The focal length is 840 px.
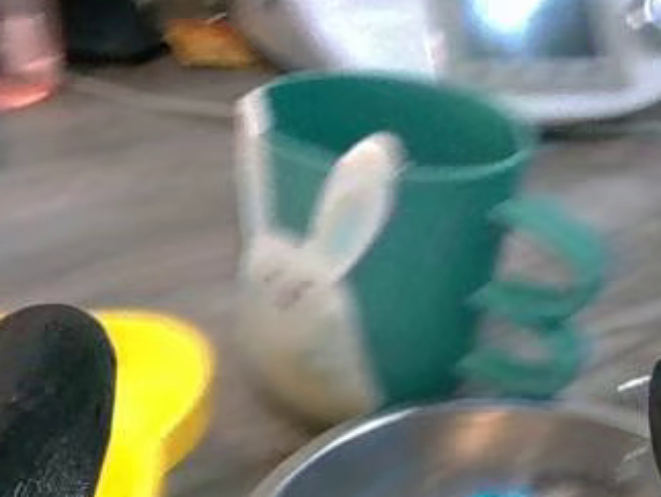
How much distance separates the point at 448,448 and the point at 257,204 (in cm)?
8.1

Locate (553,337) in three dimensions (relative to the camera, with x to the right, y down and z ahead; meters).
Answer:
(0.058, 0.023, 0.215)

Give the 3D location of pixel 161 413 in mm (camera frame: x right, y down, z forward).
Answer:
(-37, 36, 179)

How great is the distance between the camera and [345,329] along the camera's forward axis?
0.214 m

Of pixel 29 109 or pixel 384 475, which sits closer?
pixel 384 475

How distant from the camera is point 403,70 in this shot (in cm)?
43.1

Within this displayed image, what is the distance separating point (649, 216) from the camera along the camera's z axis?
39.7 cm

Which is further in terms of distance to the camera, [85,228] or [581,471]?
[85,228]

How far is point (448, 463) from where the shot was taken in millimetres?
215

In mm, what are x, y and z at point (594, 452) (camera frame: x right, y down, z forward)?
(70, 54, 217)

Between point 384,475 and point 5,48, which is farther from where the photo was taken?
point 5,48

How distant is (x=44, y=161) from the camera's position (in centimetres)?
38.3

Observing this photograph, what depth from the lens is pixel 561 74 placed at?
0.465 meters

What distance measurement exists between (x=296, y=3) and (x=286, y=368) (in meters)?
0.249

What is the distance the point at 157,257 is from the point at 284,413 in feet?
0.354

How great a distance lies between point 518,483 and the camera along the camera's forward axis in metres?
0.218

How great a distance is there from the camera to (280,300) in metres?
0.221

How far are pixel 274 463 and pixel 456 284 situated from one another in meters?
0.074

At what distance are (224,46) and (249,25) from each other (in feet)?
0.073

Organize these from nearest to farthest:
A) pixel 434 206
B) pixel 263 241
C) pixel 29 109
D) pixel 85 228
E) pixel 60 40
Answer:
pixel 434 206, pixel 263 241, pixel 85 228, pixel 29 109, pixel 60 40

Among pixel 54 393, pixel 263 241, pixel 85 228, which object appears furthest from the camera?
pixel 85 228

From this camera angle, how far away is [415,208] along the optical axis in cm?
19.6

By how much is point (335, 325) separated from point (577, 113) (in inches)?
12.01
